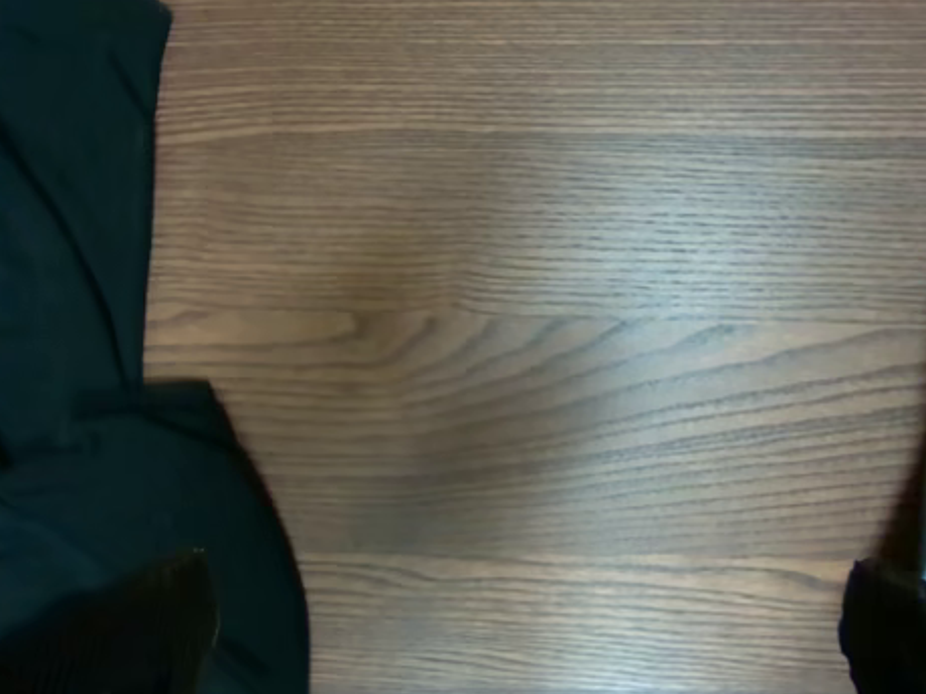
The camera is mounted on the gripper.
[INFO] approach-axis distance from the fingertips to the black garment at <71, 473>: 18.7 centimeters.
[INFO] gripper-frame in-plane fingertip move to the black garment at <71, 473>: Left: 22.5 centimeters and down: 11.9 centimeters.
